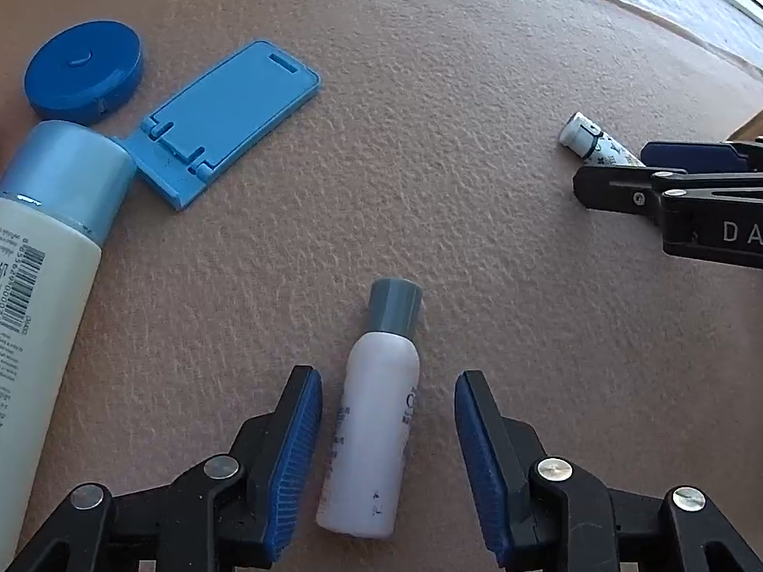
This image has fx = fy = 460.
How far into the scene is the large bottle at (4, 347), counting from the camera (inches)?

Around 3.3 in

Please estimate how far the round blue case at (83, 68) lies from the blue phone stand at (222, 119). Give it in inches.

Around 2.4 in

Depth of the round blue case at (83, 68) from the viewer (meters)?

Around 0.133 m

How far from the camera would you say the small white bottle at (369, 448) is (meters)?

Around 0.110 m

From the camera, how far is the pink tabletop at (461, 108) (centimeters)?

Around 18.9 cm

